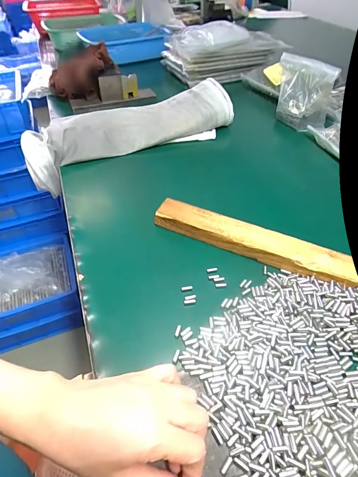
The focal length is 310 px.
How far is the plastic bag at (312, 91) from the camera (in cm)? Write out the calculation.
Edge pixels: (313, 59), (291, 127)
Real size ~ 14.8 cm
Apparent size = sqrt((313 - 291)**2 + (127 - 59)**2) = 71 px
Distance from the camera = focal length * real size / apparent size = 310 * 14.8 / 71 = 64.6 cm
